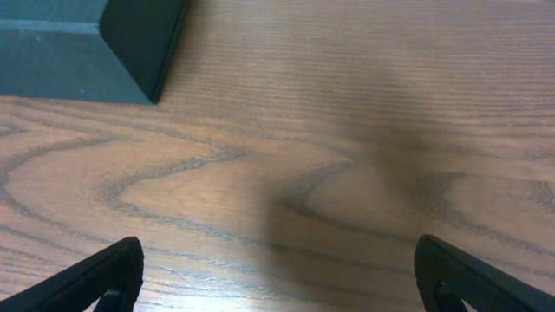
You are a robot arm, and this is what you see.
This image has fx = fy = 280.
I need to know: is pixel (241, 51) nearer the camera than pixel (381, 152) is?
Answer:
Nope
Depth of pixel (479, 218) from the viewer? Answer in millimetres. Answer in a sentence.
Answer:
In this image, the depth of pixel (479, 218) is roughly 191mm.
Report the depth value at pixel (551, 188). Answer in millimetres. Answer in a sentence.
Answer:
The distance from the camera to pixel (551, 188) is 196mm.
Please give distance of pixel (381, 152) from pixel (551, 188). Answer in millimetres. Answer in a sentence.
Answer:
A straight line from pixel (381, 152) to pixel (551, 188) would be 118mm long.
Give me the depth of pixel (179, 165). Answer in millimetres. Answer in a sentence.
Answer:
Relative to the camera, pixel (179, 165) sits at a depth of 218mm.
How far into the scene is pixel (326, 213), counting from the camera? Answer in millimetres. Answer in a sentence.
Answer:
The depth of pixel (326, 213) is 199mm.
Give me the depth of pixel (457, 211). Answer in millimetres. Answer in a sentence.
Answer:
Relative to the camera, pixel (457, 211) sits at a depth of 194mm.
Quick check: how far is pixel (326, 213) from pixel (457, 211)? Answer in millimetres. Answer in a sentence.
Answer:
Pixel (326, 213) and pixel (457, 211) sit about 91mm from each other.
